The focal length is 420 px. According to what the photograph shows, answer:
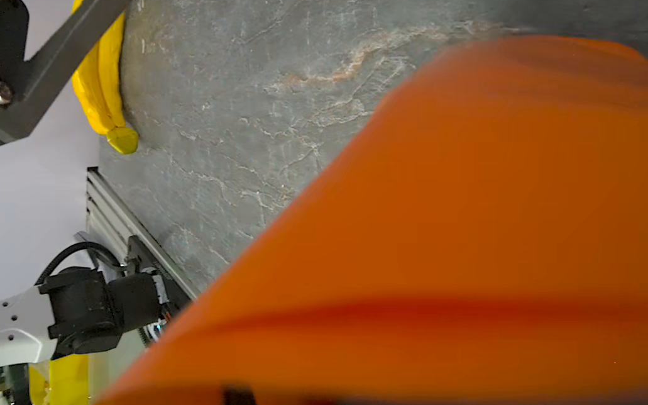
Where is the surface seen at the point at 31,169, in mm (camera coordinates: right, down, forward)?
(-490, -50, 620)

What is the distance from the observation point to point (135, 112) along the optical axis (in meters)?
0.526

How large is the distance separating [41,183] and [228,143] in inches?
18.47

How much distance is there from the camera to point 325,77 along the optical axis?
0.302 meters

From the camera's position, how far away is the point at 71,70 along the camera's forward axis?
12.8 centimetres

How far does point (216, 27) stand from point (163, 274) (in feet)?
0.978

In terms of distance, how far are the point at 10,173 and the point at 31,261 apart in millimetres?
173

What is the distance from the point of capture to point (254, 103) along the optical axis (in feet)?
1.170

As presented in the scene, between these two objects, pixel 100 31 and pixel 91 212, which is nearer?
pixel 100 31

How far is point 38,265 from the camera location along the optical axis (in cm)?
69.9

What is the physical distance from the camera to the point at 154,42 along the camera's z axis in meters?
0.467

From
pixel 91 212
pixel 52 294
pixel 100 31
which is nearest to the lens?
pixel 100 31

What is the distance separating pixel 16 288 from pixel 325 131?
0.708 meters

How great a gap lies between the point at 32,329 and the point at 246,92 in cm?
31.4

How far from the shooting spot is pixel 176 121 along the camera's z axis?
452 mm

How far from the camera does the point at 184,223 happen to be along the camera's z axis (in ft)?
1.546

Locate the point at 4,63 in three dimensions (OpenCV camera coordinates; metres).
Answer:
(-0.109, -0.044, 0.121)

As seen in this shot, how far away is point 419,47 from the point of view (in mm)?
255

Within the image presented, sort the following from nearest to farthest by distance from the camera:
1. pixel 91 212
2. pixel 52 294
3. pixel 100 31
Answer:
pixel 100 31
pixel 52 294
pixel 91 212

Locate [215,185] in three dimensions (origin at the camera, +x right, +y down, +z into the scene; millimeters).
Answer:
(-111, -16, 416)

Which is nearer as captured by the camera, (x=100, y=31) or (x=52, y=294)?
(x=100, y=31)

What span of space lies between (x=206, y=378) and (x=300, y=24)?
0.912 ft
